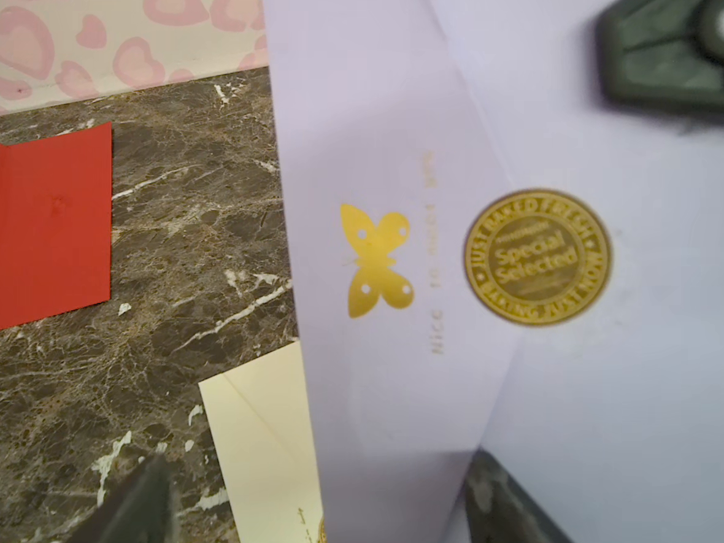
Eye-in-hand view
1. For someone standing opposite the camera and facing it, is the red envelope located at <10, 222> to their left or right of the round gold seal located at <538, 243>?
right
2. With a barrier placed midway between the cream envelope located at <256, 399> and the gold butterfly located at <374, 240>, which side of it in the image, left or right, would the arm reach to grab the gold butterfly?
right
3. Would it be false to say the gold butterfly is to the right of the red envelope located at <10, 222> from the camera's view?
no
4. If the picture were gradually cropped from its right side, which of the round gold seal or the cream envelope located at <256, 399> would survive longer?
the cream envelope
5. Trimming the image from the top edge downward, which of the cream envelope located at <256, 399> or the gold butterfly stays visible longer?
the cream envelope
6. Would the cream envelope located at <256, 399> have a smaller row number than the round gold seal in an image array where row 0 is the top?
no
